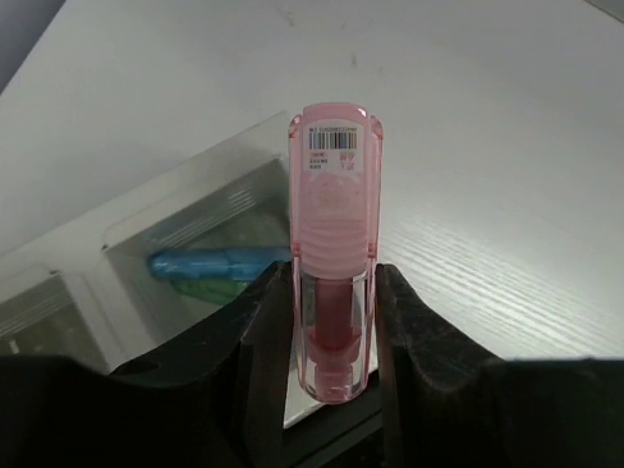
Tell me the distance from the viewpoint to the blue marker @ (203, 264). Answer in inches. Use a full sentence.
The blue marker @ (203, 264) sits 8.4 in from the camera.
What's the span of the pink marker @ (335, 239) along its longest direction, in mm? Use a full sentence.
A ruler laid along the pink marker @ (335, 239) would read about 82 mm.
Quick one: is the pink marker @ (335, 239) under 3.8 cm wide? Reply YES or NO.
YES.
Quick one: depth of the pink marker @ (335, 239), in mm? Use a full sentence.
The pink marker @ (335, 239) lies at roughly 134 mm from the camera.
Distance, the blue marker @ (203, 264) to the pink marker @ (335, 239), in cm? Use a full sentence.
The distance from the blue marker @ (203, 264) to the pink marker @ (335, 239) is 10.0 cm.
